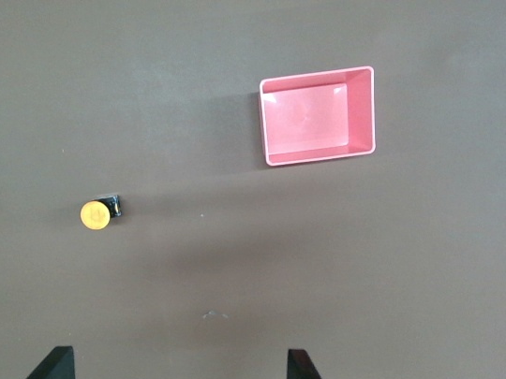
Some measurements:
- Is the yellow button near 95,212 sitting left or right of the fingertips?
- Left.
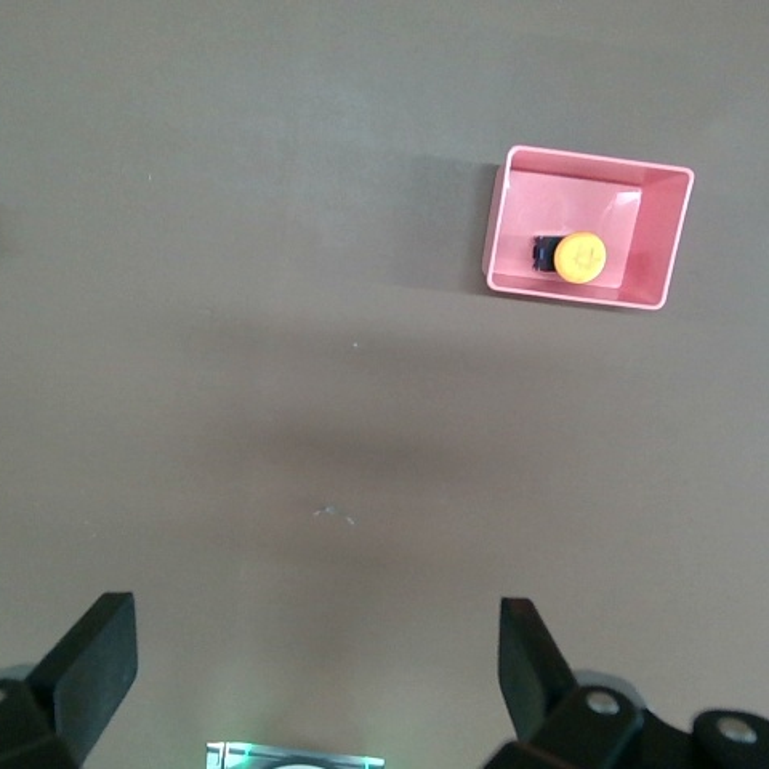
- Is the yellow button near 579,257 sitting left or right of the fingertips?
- Right.
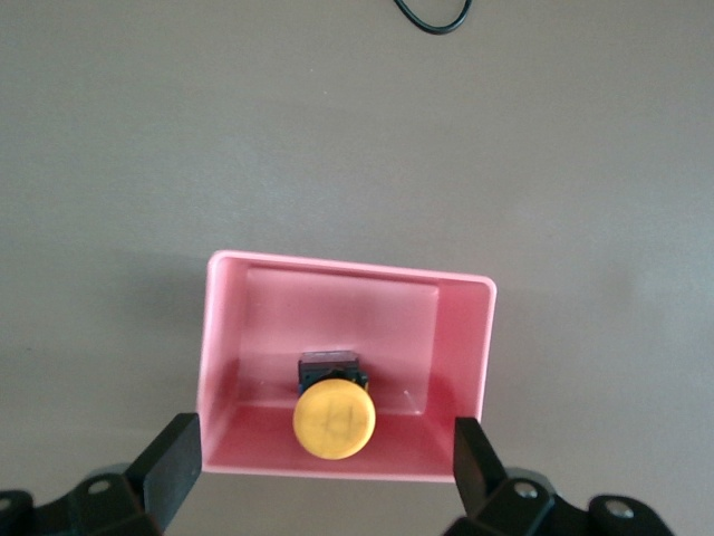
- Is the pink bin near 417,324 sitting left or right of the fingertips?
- Right.
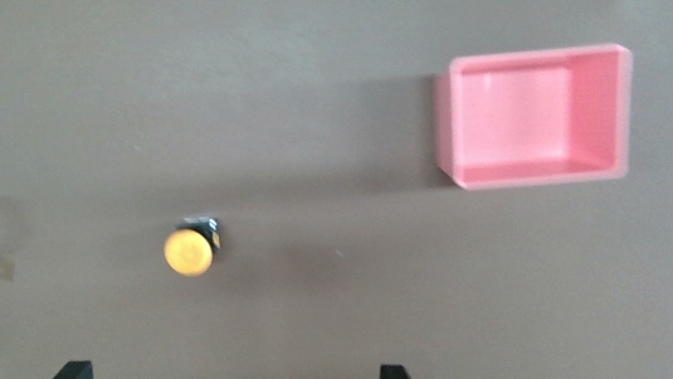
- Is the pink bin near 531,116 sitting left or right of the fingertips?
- Right.
